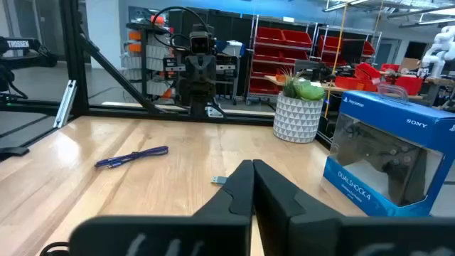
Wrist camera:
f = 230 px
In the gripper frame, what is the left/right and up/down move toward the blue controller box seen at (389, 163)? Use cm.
Shift 23.7 cm to the right and 11.6 cm down.

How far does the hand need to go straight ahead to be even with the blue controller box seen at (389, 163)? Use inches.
Approximately 8.4 in.

